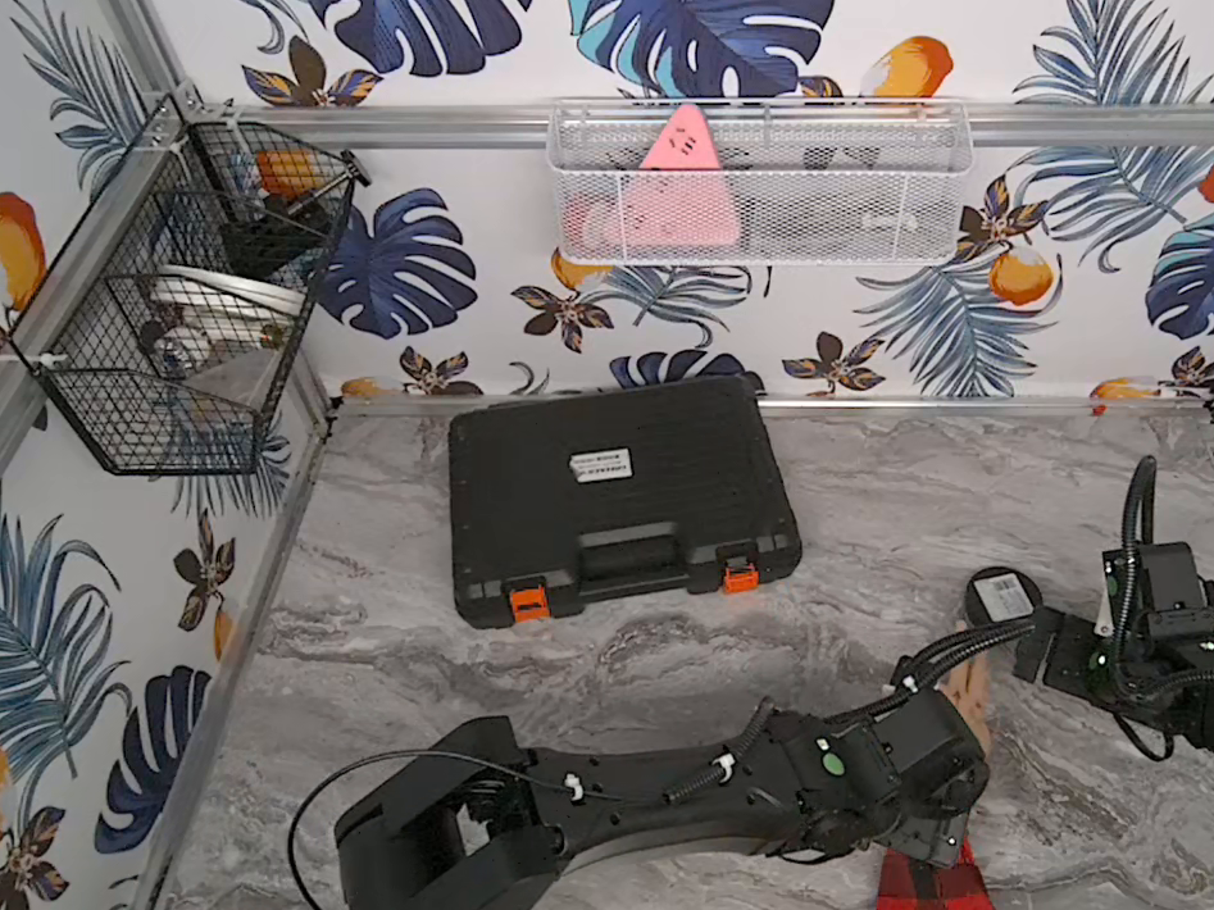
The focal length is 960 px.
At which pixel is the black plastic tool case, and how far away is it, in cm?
(559, 505), 108.2 cm
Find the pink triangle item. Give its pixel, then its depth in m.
(682, 187), 0.939 m
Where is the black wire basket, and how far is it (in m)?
(162, 340), 0.851 m
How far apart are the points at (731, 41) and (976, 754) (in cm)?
67.9
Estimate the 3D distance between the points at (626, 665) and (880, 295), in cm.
53.3
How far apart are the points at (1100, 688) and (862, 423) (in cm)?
53.7
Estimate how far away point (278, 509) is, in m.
1.19
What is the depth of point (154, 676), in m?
0.94
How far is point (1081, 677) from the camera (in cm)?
81.1
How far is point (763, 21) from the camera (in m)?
0.88
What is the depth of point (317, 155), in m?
0.95
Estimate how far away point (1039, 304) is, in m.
1.16
